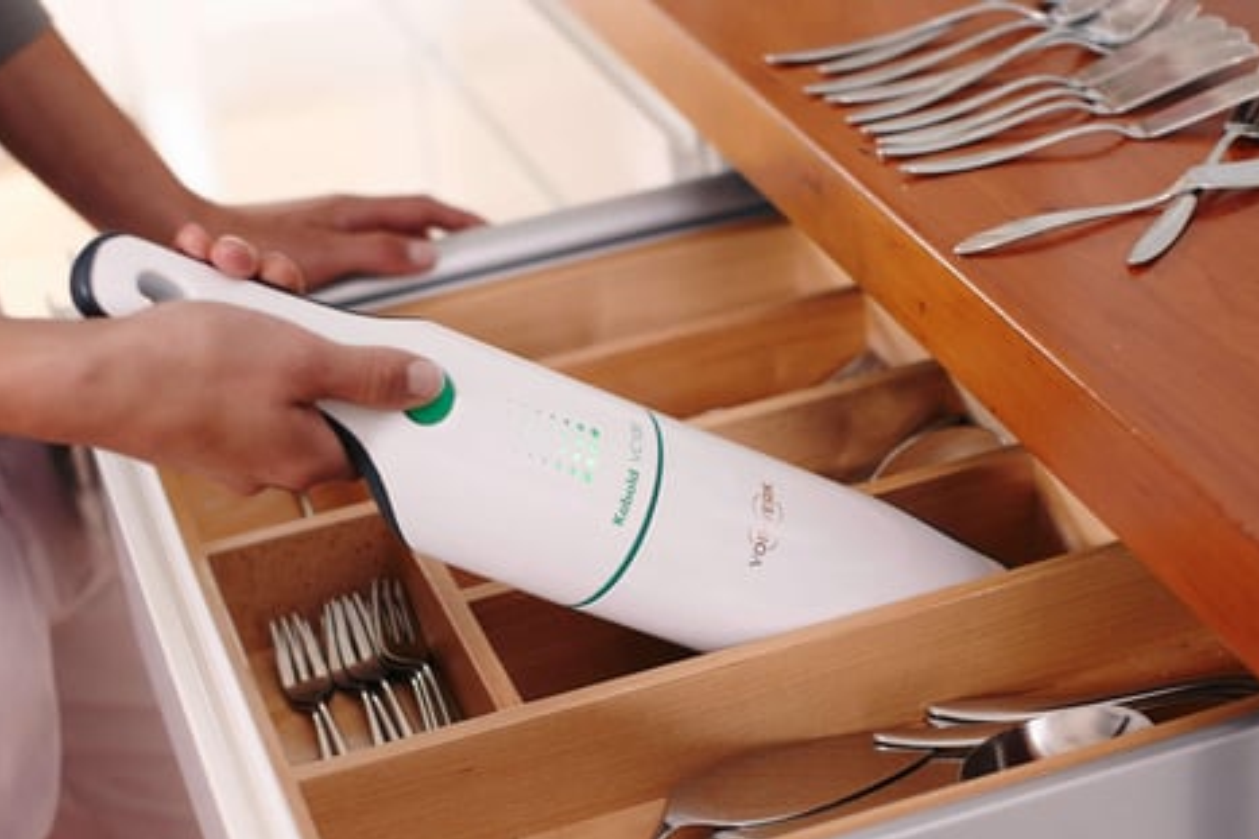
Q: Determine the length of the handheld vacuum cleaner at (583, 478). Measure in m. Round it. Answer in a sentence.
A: I'd put the handheld vacuum cleaner at (583, 478) at 0.4 m.
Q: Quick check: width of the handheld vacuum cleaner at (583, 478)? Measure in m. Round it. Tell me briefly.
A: Around 0.1 m across.
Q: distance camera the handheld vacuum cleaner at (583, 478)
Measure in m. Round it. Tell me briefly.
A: Depth: 1.3 m.
